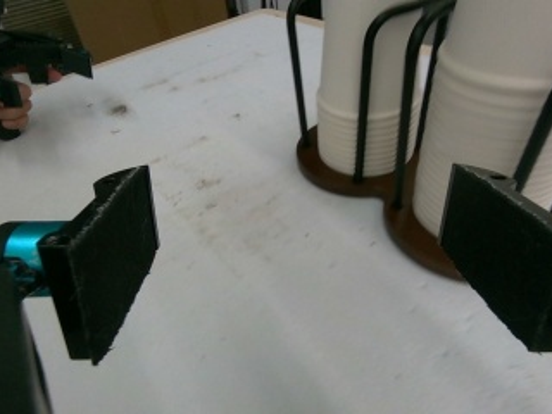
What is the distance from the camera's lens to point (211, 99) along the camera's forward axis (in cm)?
44.2

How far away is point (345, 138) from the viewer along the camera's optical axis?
10.63 inches

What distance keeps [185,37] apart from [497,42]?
584mm

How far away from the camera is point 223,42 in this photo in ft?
1.94

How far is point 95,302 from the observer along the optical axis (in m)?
0.07

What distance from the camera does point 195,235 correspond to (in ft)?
0.90

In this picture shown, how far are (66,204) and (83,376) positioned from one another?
0.562ft

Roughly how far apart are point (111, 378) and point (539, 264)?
0.21m

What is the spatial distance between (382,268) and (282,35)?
1.523 feet

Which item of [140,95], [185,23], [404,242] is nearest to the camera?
[404,242]

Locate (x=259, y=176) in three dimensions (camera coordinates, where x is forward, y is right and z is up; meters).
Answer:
(0.318, -0.014, 0.026)

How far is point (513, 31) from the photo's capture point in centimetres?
15.0

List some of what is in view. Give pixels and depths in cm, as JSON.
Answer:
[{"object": "cup stacks", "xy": [508, 111], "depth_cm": 16.5}, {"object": "holder", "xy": [385, 185], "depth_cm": 27.5}]

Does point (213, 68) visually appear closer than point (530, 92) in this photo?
No

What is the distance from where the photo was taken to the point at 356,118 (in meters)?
0.26

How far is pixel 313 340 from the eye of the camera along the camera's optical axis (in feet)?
0.67

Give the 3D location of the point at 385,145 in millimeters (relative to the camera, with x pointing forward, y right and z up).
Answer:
(266, 77, 43)

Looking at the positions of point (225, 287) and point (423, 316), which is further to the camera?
point (225, 287)
